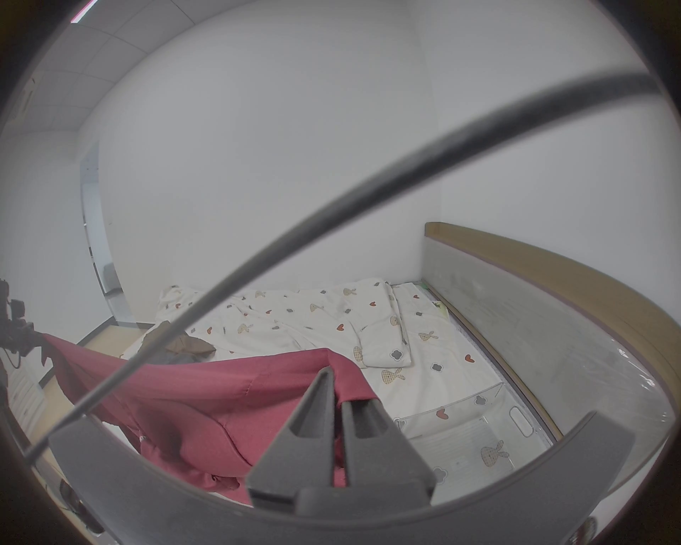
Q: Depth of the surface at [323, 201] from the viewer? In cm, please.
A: 108.0 cm
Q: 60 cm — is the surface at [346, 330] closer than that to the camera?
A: no
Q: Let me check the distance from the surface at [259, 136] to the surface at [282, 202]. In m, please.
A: 0.461 m
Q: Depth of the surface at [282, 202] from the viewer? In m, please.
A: 1.074 m
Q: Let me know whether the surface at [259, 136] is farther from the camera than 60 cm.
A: yes
